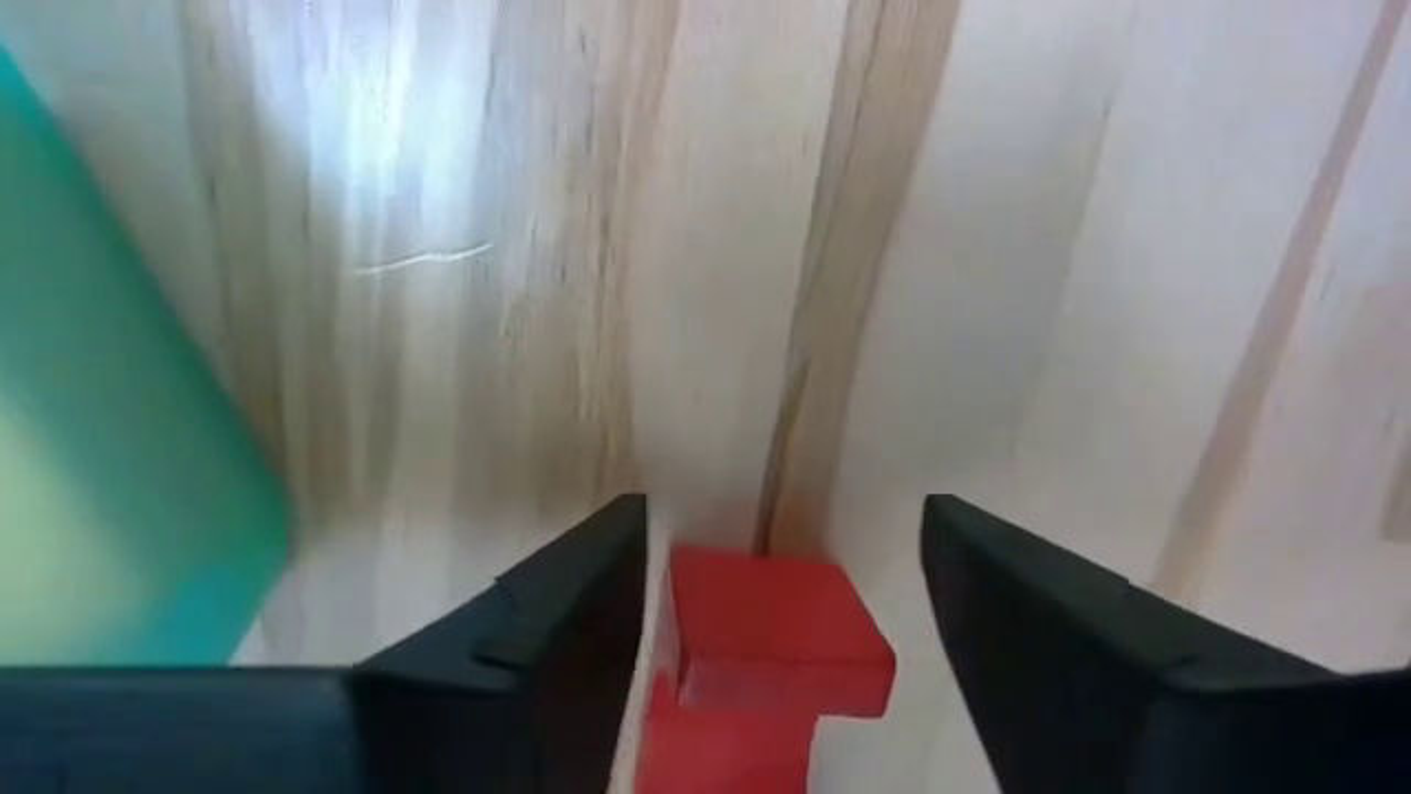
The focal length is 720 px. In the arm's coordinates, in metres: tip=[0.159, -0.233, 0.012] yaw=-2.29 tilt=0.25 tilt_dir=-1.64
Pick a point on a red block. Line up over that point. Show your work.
Red block: at (777, 636)
Spot straight below the gripper: (762, 509)
Offset right in the picture ~ -0.003 m
Offset up in the picture ~ -0.010 m
Picture right, in the arm's axes = (cos(yaw), sin(yaw)) = (cos(-2.29), sin(-2.29)) = (-0.659, -0.752)
Picture up, in the arm's axes = (-sin(yaw), cos(yaw)) = (0.752, -0.659)
Move = offset right * picture right + offset up * picture up = -0.003 * (-0.659, -0.752) + (-0.010) * (0.752, -0.659) = (-0.006, 0.009) m
New position = tip + move = (0.159, -0.233) + (-0.006, 0.009) = (0.153, -0.224) m
Distance to move = sqrt((-0.006)**2 + 0.009**2) = 0.011 m
Already lined up (within 0.02 m)? 0.011 < 0.02, so yes
